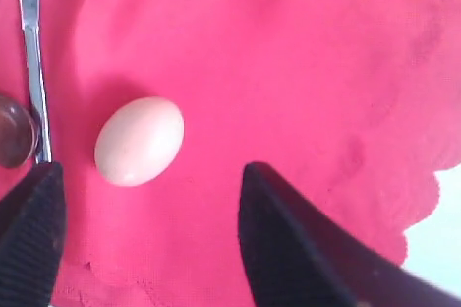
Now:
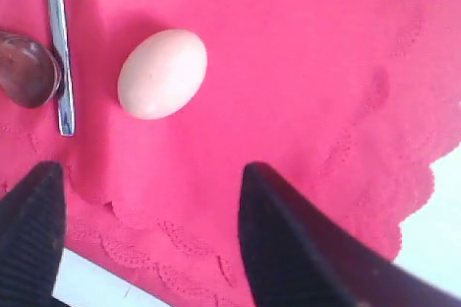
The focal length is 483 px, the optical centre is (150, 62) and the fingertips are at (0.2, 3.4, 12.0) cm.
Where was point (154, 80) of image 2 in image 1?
[131, 148]
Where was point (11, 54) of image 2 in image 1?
out of view
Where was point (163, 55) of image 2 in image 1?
[140, 124]
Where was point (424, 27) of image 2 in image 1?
[398, 99]
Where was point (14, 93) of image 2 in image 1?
out of view
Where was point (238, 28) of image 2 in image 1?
[215, 94]
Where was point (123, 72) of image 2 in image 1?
[100, 138]
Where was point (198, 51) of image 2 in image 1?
[174, 120]
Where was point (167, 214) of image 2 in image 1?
[146, 273]
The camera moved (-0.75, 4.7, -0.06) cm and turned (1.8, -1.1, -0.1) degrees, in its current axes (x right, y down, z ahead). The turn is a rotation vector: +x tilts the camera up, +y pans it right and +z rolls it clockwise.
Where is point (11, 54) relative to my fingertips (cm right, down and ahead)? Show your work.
Match in image 1: out of view, so can't triangulate
Depth by eye ≈ 30.7 cm
Right of the camera = (x - centre x) * depth / focal length = (11 - 150) * 30.7 / 483 = -8.8 cm
Down from the camera = (y - centre y) * depth / focal length = (54 - 62) * 30.7 / 483 = -0.5 cm
Offset = (right, down, depth) - fingertips = (-8.8, -0.5, 30.7) - (0.2, 3.4, 12.0) = (-9.0, -3.9, 18.7) cm
Would closing now pinch that exact spot? no
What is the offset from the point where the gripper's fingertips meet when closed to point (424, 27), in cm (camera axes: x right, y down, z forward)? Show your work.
Match in image 1: (398, 99)
Lens distortion: small
With the camera's turn undone = (398, 99) rotated by (-1.8, 1.1, 0.1) degrees = (411, 115)
Parallax in y = 115 - 27 = 88 px
Pixels from centre = 115 - 62 = 53 px
Depth = (focal length * move down - pixels from centre * move ahead) / parallax = (483 * 4.7 - 53 * (-0.06)) / 88 = (2270.1 - (-3.18)) / 88 = 2273.28 / 88 = 25.8 cm
Right of the camera = (x - centre x) * depth / focal length = (424 - 150) * 25.8 / 483 = 14.6 cm
Down from the camera = (y - centre y) * depth / focal length = (27 - 62) * 25.8 / 483 = -1.9 cm
Offset = (right, down, depth) - fingertips = (14.6, -1.9, 25.8) - (0.2, 3.4, 12.0) = (14.4, -5.3, 13.8) cm
Would closing now pinch that exact spot? no
